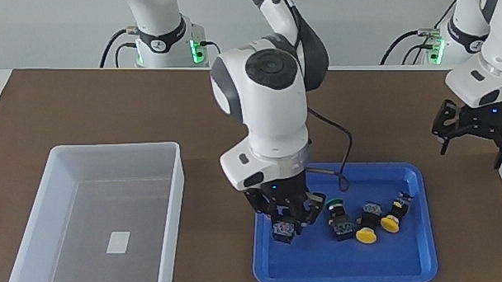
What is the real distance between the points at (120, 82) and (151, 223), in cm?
40.8
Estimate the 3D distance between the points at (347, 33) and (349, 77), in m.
0.779
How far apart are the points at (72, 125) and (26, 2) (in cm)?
95.0
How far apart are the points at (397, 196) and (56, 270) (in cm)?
65.0
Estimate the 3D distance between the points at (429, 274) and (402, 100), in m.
0.452
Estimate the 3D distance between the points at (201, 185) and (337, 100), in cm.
37.4
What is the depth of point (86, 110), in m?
1.151
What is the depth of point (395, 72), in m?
1.248
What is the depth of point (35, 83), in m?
1.201
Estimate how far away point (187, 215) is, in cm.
99.7
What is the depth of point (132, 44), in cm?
135.7
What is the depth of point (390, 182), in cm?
105.0
